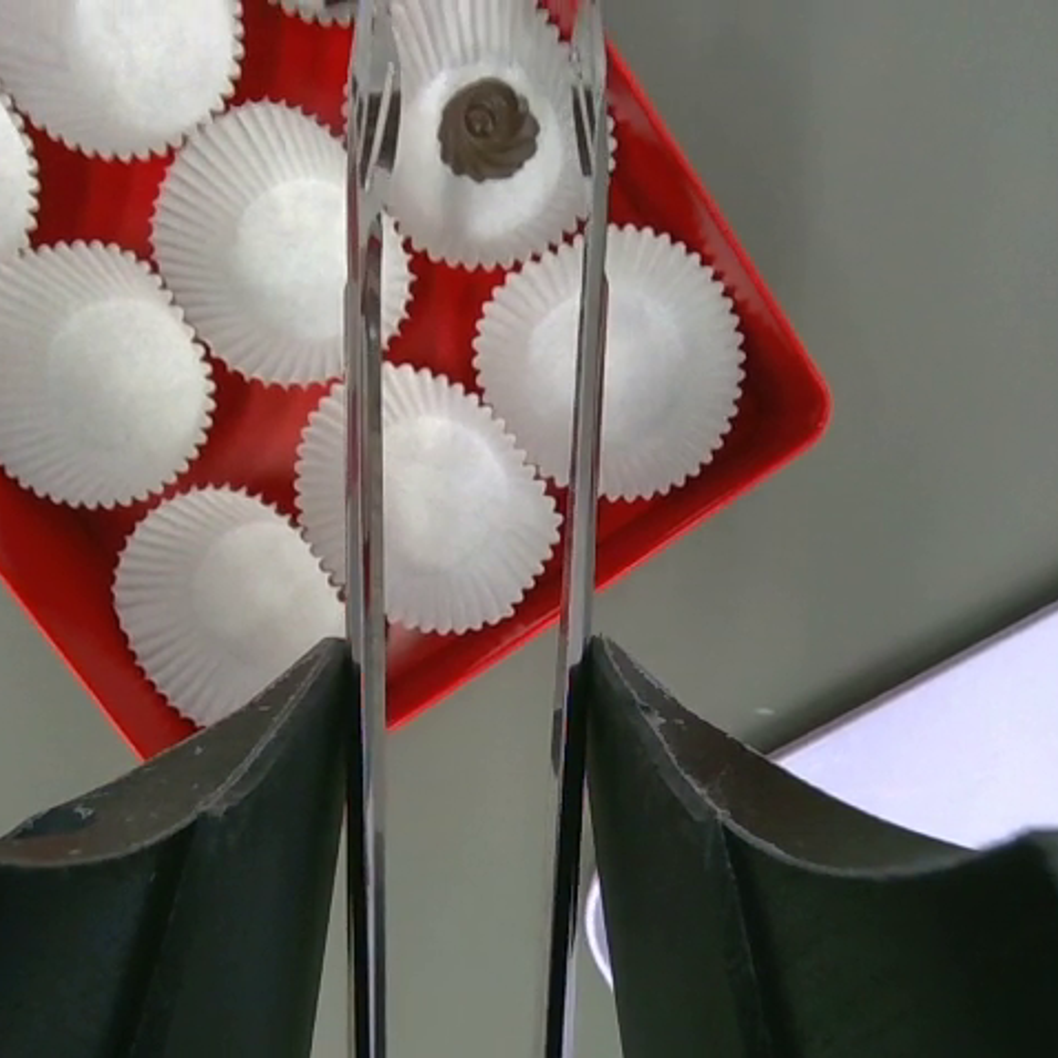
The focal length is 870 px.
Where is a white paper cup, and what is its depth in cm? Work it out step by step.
Pixel: (83, 370)
Opposite edges: (14, 262), (147, 492)
Apparent span = √((147 − 14)² + (492 − 262)²) = 266 px
Real span ≈ 7.4 cm
Depth = focal length × real span / apparent span = 870 × 7.4 / 266 = 24.2 cm
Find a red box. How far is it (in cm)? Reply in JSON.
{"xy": [54, 552], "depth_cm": 24.4}
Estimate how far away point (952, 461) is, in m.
0.275
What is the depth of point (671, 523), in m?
0.222
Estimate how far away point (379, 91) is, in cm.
23.4
